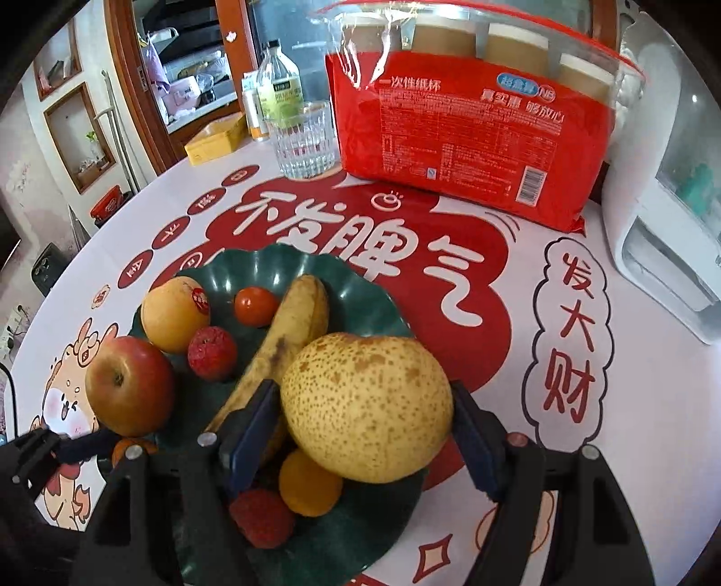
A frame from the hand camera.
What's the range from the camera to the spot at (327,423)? About 0.083 m from the camera.
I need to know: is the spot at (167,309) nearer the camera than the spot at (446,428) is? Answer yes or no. No
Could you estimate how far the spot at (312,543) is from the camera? That's 0.098 m.
